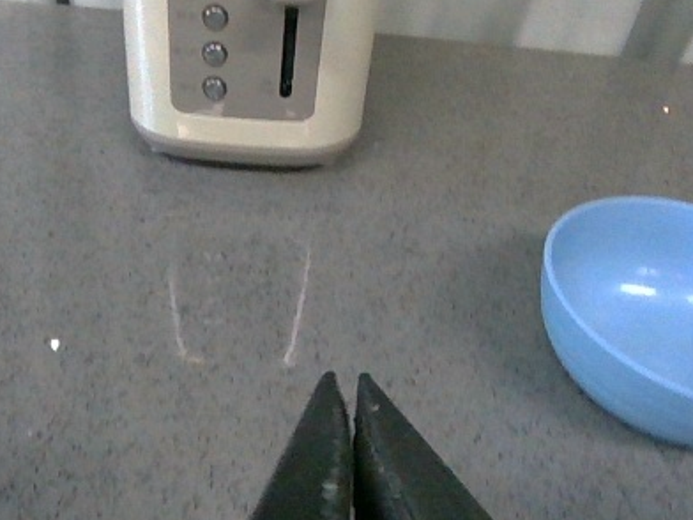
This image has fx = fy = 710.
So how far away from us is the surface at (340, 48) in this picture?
409 mm, roughly.
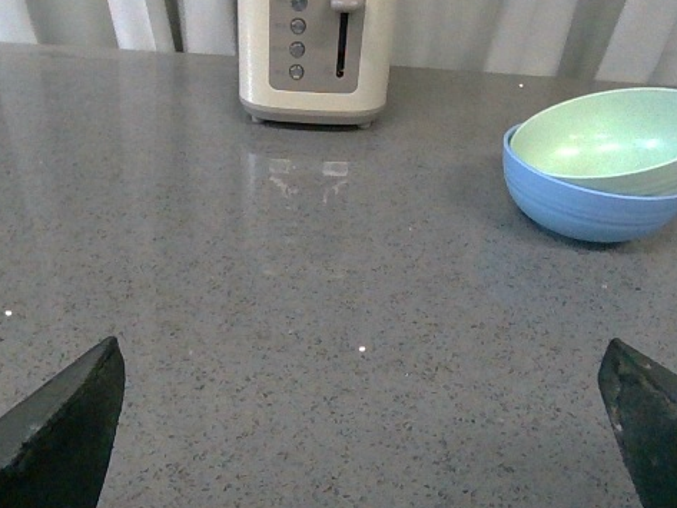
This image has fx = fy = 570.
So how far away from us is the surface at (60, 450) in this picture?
76 mm, roughly.
